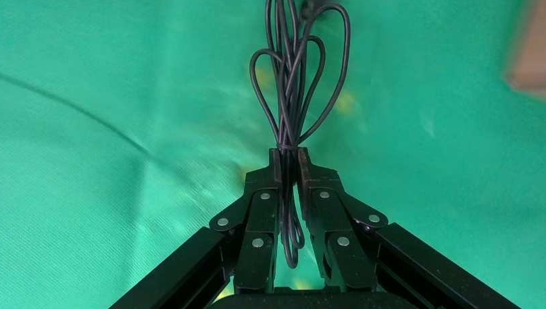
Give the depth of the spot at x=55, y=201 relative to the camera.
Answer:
160 millimeters
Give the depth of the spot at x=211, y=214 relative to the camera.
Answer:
190 millimeters
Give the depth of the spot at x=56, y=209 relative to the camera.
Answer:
161 millimeters
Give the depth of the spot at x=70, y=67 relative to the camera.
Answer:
149 millimeters
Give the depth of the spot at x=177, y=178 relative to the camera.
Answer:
178 millimeters
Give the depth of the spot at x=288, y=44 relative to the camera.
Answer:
144 millimeters
